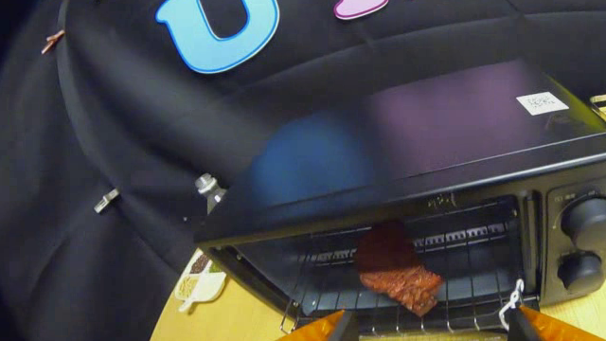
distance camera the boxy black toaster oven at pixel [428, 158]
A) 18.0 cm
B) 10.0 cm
A) 18.0 cm
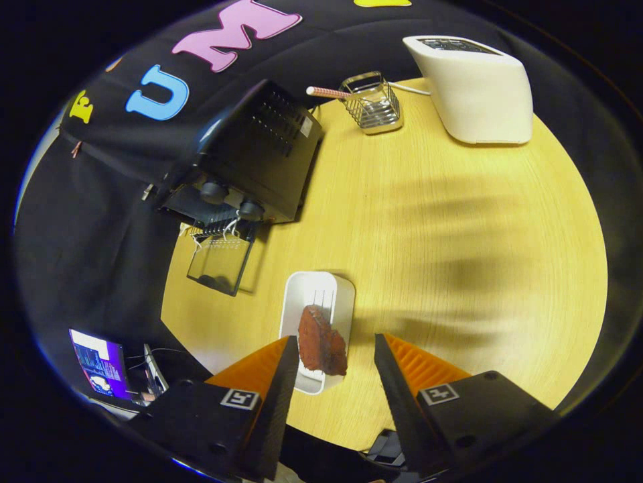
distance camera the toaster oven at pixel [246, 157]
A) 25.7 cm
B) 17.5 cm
A) 25.7 cm
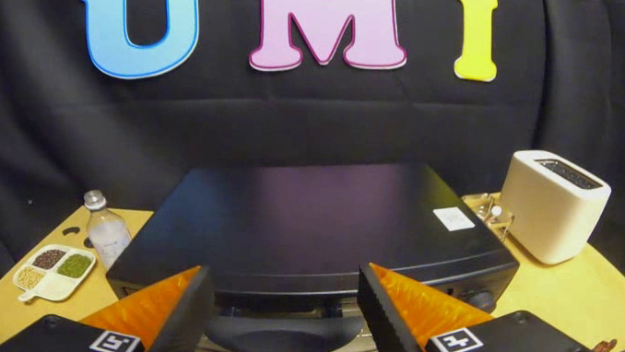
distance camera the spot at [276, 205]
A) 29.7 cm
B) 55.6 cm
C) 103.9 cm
A) 29.7 cm
